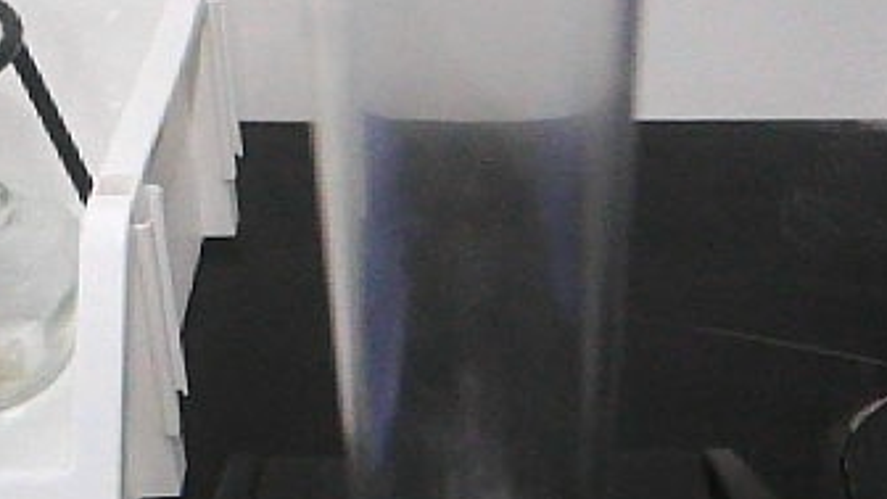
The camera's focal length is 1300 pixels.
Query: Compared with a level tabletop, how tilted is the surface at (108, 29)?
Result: 79°
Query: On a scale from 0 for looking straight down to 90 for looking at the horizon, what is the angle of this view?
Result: 54°
